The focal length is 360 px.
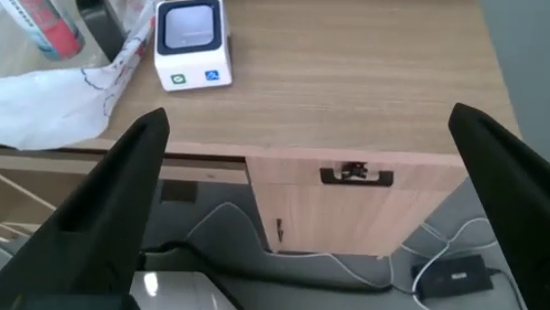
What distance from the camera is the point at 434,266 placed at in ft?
3.244

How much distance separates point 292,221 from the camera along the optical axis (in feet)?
2.445

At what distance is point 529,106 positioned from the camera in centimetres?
133.2

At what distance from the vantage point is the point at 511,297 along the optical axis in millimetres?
1014

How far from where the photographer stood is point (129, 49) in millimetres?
468

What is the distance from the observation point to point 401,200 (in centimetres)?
61.2

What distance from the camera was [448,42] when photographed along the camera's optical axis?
525 mm

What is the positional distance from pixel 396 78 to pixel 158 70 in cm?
32.0

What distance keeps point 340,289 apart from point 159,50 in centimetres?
82.0

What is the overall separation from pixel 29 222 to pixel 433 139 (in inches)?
43.43

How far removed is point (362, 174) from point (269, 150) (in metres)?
0.142

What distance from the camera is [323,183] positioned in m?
0.542

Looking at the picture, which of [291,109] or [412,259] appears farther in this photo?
[412,259]

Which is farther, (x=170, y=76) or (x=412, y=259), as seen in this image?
(x=412, y=259)

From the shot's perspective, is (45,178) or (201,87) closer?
(201,87)

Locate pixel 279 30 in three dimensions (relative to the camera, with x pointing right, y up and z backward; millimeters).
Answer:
(8, 191, -546)

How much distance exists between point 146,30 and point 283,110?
0.221 m

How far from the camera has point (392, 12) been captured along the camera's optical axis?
21.99 inches

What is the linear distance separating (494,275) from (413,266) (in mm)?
231

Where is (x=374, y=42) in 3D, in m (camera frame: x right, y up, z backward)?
(0.148, 0.167, -0.528)

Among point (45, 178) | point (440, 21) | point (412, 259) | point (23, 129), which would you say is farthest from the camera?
point (412, 259)

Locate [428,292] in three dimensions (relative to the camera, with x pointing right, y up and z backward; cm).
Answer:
(40.9, -36.6, -97.4)

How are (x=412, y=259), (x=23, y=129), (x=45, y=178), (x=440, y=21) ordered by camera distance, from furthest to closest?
(x=412, y=259)
(x=45, y=178)
(x=440, y=21)
(x=23, y=129)
